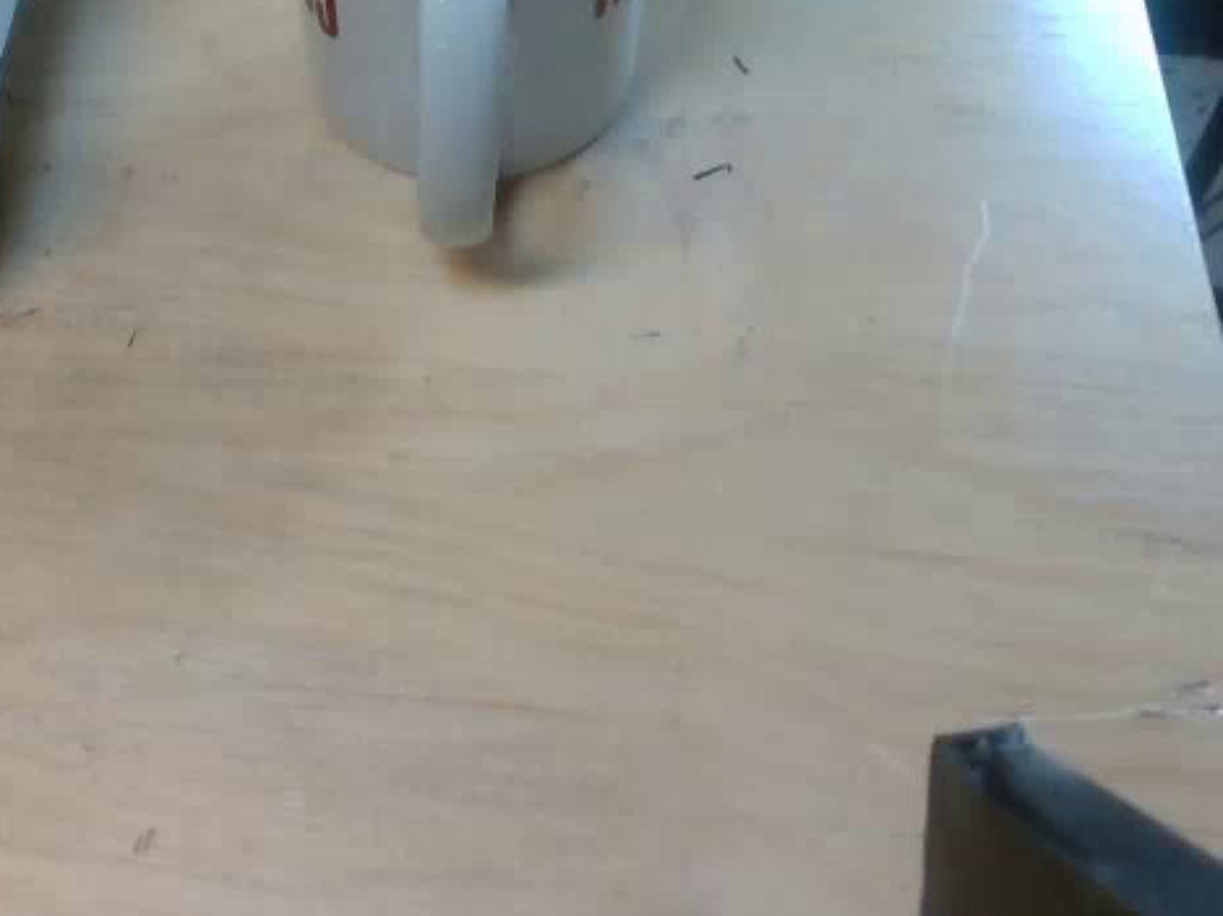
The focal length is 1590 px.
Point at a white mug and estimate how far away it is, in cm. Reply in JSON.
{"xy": [468, 11], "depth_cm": 29.7}
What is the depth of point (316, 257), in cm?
36.3
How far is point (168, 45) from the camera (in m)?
0.403
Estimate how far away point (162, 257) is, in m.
0.364
